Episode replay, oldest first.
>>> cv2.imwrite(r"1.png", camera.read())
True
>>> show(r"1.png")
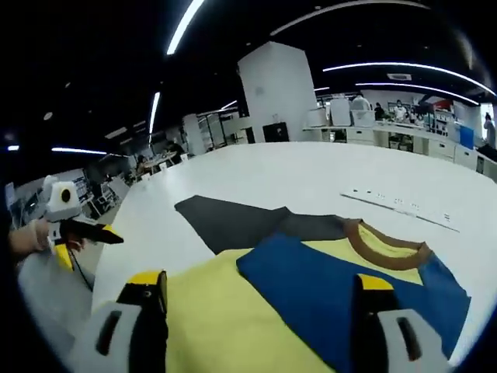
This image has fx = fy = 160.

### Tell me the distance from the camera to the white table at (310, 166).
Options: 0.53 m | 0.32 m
0.53 m

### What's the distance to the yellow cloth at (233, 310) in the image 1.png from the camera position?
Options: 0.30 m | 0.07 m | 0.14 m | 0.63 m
0.14 m

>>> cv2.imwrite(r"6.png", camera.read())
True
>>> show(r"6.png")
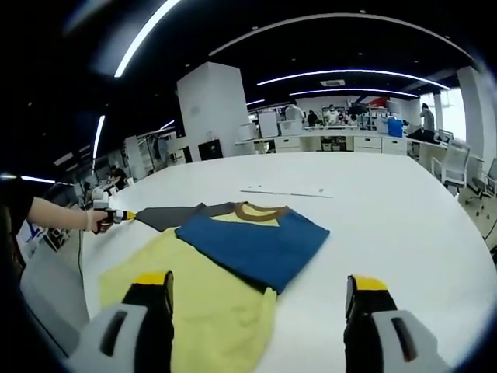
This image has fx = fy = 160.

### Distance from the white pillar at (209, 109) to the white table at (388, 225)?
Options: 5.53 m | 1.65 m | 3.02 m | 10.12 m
3.02 m

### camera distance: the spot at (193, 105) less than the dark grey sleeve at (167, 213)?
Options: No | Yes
No

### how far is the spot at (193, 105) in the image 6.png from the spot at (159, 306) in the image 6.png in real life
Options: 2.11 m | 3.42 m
3.42 m

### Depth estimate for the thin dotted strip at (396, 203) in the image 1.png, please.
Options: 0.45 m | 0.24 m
0.24 m

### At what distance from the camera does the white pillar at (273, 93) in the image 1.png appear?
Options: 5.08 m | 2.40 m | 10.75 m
2.40 m

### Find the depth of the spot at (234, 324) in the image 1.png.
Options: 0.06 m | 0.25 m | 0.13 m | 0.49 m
0.13 m

